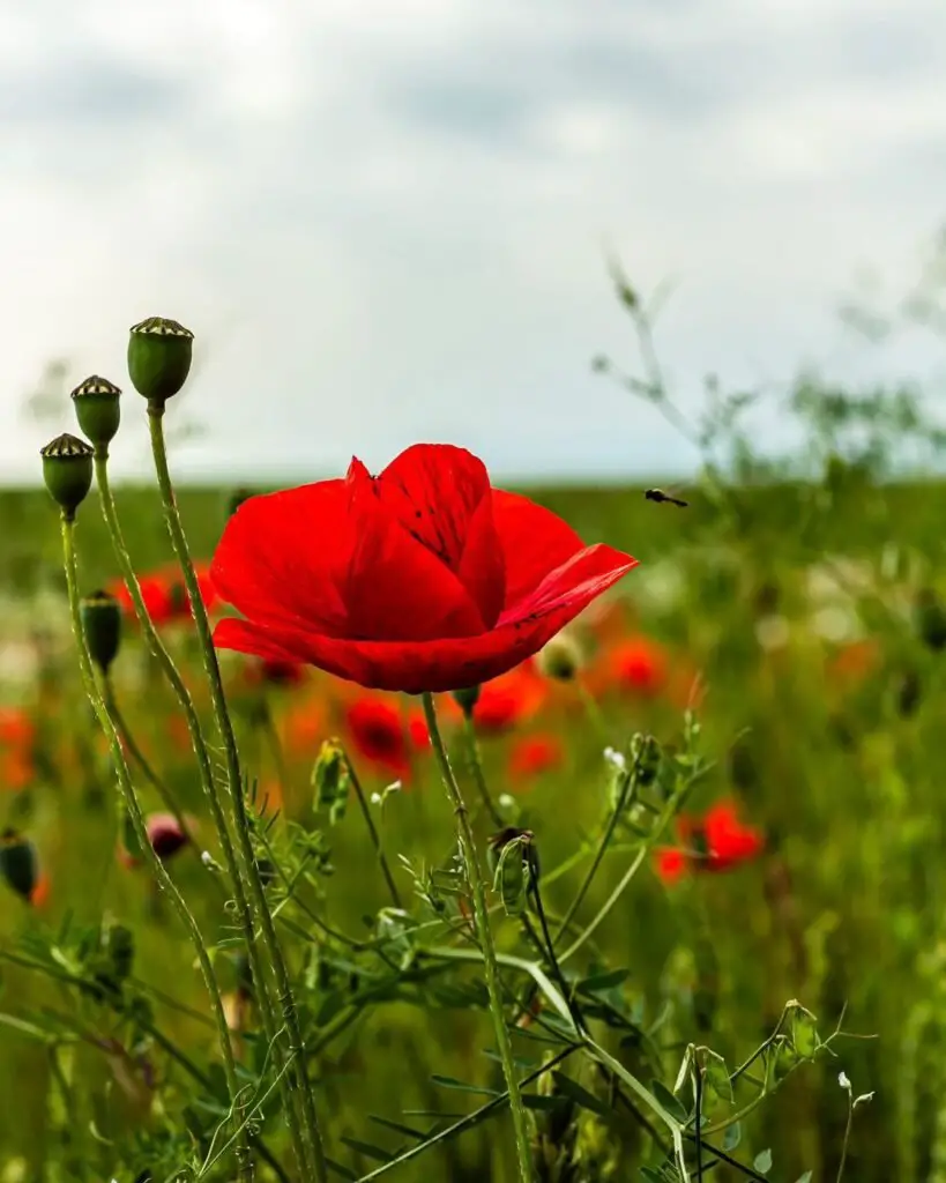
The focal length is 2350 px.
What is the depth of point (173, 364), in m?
0.424
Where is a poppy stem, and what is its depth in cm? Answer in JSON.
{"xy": [207, 778], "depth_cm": 42.7}
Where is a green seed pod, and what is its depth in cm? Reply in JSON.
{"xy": [158, 357], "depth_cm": 42.3}
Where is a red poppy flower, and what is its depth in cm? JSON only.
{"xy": [406, 575], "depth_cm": 44.9}
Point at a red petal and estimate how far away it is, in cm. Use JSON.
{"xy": [434, 653], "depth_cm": 42.5}
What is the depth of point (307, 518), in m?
0.458
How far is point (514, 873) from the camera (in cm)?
42.1
